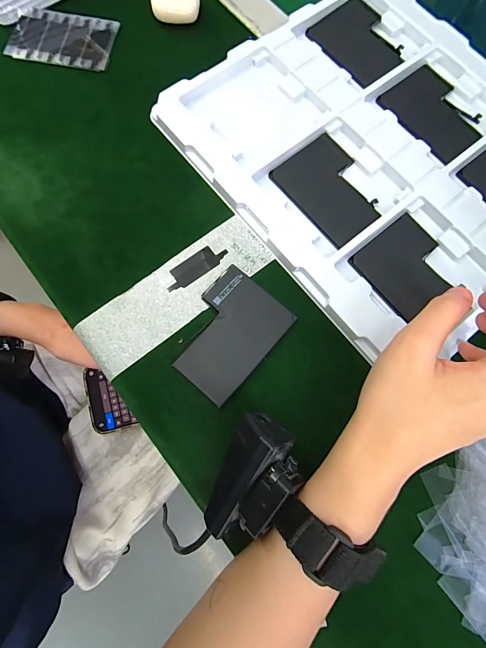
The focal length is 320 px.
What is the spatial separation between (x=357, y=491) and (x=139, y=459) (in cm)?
27.9

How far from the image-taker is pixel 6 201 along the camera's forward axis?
27.1 cm

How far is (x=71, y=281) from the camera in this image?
256mm

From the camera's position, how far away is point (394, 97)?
313 mm

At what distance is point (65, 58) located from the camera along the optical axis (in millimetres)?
308

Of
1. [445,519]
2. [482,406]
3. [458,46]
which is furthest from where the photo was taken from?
[458,46]

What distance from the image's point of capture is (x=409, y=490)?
0.733ft

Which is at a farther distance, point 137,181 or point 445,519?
point 137,181

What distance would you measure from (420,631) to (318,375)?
0.566 feet

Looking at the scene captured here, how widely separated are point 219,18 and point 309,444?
0.43m

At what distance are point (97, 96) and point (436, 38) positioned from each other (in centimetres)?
34.0

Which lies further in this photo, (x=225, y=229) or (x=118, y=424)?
(x=118, y=424)

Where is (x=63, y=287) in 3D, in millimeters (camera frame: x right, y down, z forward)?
(-144, -29, 254)

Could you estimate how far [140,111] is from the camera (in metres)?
0.30

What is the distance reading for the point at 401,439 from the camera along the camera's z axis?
0.531 ft

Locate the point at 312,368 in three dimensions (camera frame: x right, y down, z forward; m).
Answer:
(0.053, 0.035, 0.246)

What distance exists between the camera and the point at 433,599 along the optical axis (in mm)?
209

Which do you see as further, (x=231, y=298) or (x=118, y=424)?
(x=118, y=424)

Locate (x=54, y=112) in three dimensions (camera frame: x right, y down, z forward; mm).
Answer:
(-177, -199, 299)

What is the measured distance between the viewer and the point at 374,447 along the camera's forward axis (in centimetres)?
16.7

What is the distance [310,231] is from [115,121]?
0.690 ft

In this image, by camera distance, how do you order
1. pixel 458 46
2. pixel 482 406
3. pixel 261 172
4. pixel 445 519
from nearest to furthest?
pixel 482 406 < pixel 445 519 < pixel 261 172 < pixel 458 46

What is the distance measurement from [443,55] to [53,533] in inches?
23.21
